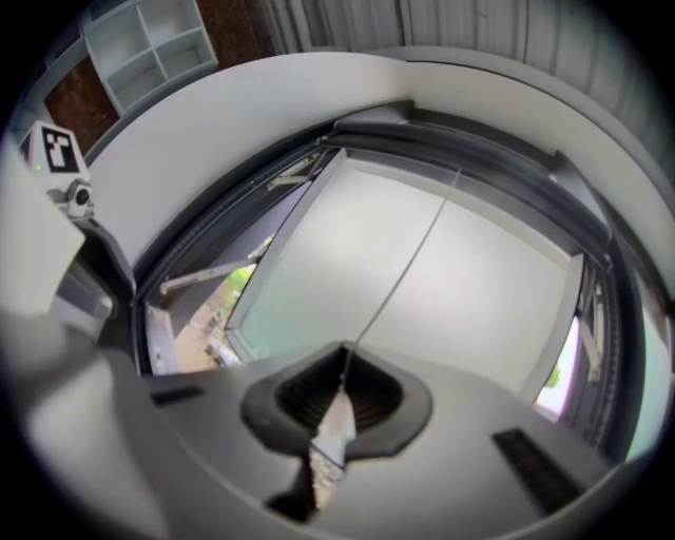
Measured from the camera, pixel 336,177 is 0.510 m away.
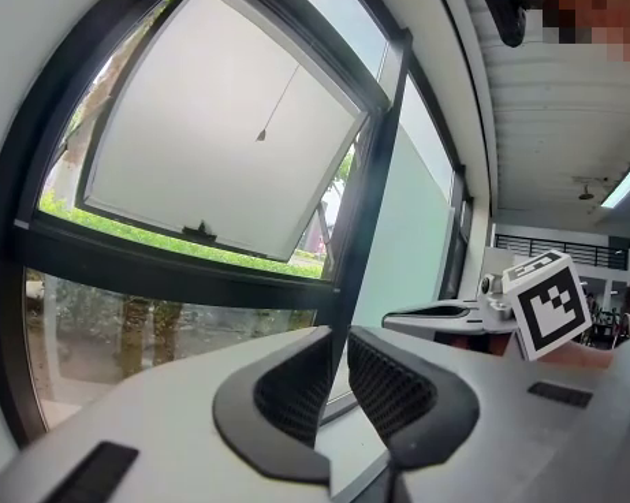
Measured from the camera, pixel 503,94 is 1.032 m away.
